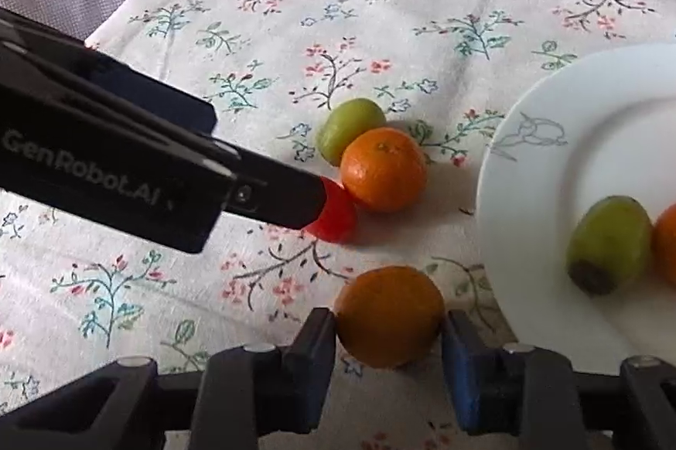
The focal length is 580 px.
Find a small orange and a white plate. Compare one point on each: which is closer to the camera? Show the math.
Small orange: pixel (389, 315), depth ~ 13.5 cm
White plate: pixel (617, 108), depth ~ 23.1 cm
Compare the depths: 13.5 < 23.1
Answer: small orange
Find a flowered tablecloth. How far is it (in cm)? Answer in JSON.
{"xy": [471, 8], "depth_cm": 31.2}
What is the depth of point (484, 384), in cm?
9.5
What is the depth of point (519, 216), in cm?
19.5
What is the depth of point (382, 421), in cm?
16.3
